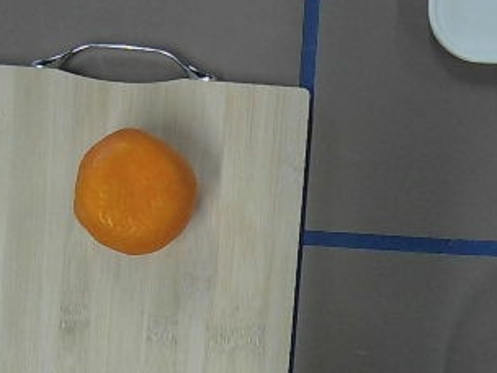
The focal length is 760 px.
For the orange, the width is 7.0 centimetres.
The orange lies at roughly 42.7 centimetres from the camera.
